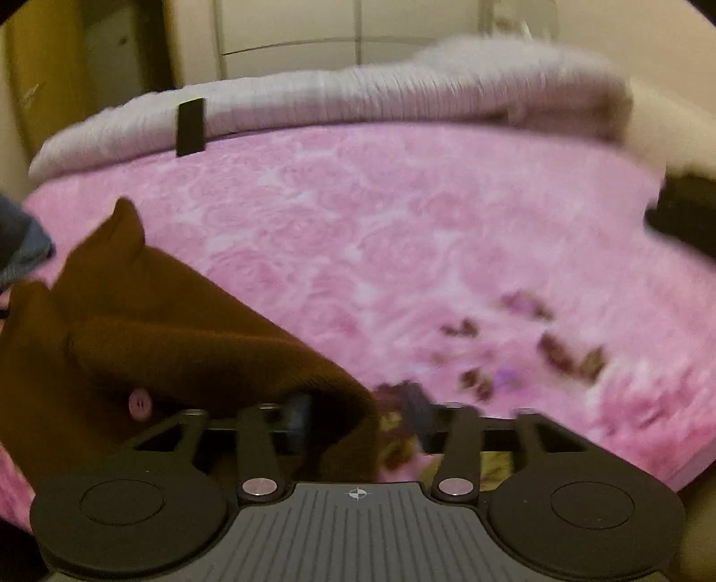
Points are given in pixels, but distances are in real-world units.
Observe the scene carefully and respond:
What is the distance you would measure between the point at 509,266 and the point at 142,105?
3.579 feet

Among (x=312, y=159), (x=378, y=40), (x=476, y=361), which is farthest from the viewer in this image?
(x=378, y=40)

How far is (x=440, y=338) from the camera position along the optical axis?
0.860 feet

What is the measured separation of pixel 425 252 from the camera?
348 mm

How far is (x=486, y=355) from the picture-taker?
9.76 inches

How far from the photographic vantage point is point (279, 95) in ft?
2.212

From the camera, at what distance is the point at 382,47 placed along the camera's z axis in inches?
64.51

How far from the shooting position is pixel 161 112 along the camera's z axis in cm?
64.3

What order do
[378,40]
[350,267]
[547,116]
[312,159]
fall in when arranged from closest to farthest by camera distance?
[350,267]
[312,159]
[547,116]
[378,40]

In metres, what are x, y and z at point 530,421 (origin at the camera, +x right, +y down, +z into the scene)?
(0.051, 0.030, 0.084)

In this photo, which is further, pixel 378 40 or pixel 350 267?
pixel 378 40

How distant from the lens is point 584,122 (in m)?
0.746

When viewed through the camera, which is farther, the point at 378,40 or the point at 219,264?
the point at 378,40

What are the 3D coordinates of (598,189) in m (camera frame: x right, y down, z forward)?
(0.520, -0.268, 0.533)

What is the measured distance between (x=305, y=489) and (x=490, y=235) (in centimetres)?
38.3

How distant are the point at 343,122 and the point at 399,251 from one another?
1.904 ft

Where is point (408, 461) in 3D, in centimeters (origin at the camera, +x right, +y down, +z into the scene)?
(3.2, 8.4, 17.9)

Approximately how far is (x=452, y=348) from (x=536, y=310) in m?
0.100

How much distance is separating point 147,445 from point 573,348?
0.987 feet

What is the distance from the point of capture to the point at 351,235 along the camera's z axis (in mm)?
375

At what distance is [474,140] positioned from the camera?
68.6 centimetres

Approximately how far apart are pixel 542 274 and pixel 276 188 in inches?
15.50
